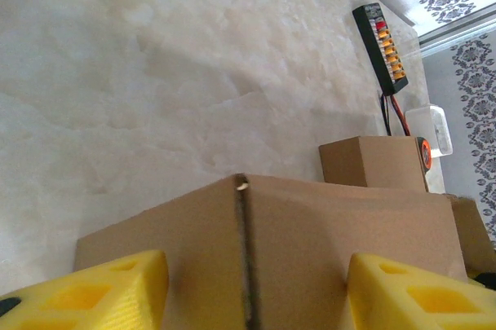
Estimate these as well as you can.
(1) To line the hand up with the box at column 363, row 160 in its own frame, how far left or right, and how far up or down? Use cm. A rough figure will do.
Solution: 11 right / 8 down
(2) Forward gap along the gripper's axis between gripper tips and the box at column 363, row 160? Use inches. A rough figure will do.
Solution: 9
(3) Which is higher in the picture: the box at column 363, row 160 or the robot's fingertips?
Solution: the box at column 363, row 160
